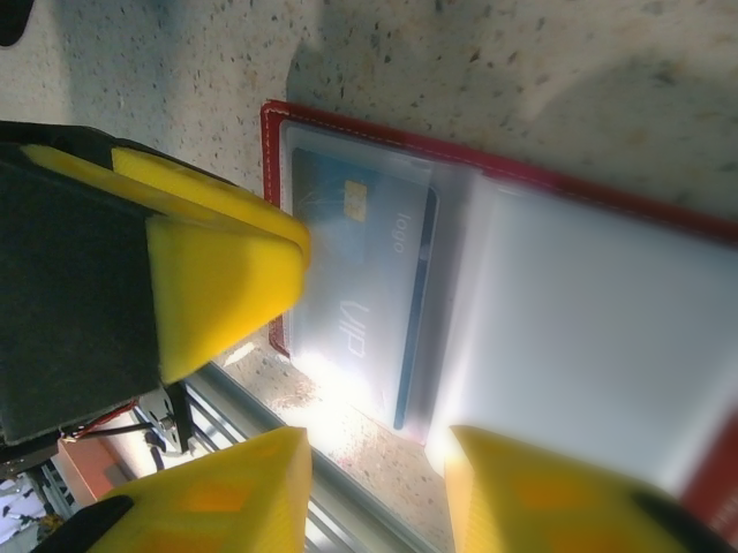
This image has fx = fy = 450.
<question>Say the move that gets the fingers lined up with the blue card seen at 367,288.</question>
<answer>Left: 0.003 meters / up: 0.008 meters.</answer>
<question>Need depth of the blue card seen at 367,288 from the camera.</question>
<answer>0.140 meters.</answer>
